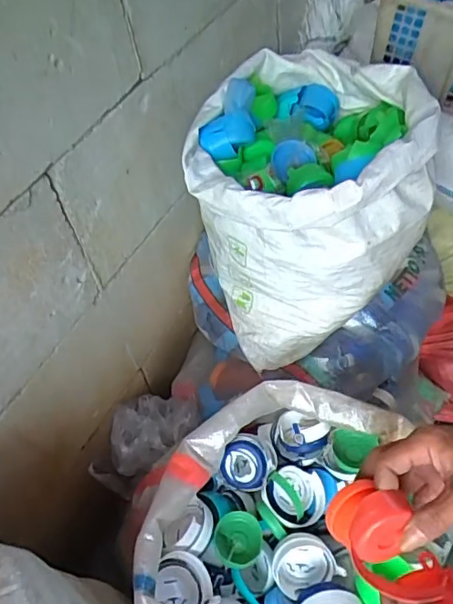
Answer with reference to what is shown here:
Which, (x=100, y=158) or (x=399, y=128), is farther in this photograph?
(x=100, y=158)

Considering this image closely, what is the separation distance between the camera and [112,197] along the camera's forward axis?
712 millimetres

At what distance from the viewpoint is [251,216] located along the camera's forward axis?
1.916 feet

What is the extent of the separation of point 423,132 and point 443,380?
685 millimetres

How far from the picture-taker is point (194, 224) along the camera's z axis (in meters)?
0.906

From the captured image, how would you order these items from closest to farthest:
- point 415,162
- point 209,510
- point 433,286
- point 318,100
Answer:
point 415,162 < point 209,510 < point 318,100 < point 433,286

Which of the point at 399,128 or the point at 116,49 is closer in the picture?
the point at 399,128

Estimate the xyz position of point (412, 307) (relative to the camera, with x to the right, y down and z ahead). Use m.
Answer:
(0.278, 0.008, 0.799)

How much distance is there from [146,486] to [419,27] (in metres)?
0.718

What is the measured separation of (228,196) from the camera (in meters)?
0.588

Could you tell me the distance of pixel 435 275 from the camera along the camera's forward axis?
852 millimetres

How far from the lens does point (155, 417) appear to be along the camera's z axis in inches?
33.63

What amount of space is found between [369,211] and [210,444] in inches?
12.60

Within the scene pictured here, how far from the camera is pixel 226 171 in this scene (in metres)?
0.690

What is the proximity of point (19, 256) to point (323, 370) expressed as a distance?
1.385 ft

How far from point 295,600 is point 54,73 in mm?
633

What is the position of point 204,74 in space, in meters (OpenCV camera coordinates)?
(-0.034, -0.349, 0.815)

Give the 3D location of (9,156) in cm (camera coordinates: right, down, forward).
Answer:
(-22.1, -14.9, 54.0)

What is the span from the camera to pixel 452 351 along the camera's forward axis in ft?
3.644

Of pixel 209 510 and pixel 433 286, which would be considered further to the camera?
pixel 433 286

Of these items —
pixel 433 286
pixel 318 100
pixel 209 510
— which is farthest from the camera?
pixel 433 286

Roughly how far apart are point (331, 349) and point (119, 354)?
33.0cm

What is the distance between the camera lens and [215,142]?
0.683m
